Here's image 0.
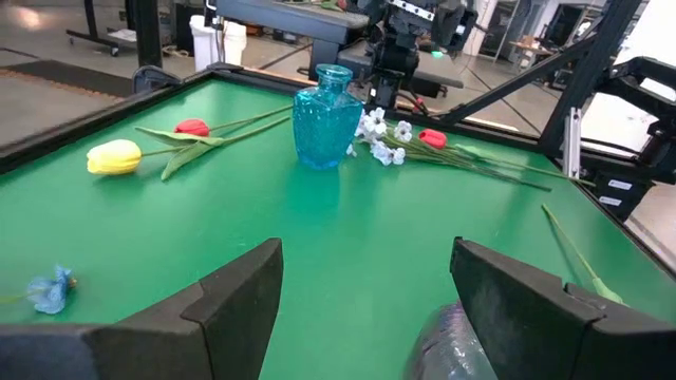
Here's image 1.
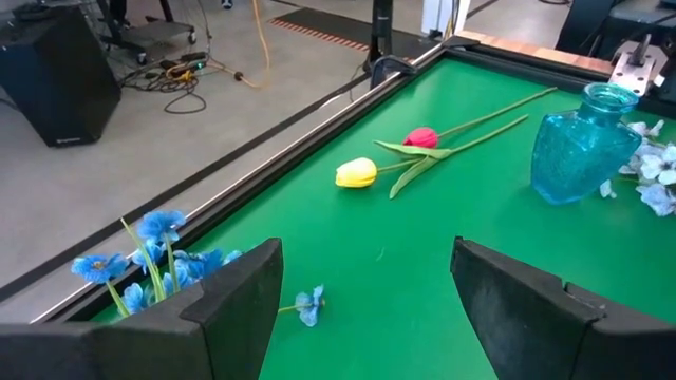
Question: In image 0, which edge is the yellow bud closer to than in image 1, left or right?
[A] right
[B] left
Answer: B

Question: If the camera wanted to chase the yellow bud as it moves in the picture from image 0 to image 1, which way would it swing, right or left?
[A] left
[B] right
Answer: B

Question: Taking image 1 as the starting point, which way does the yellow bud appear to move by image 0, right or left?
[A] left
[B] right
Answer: A

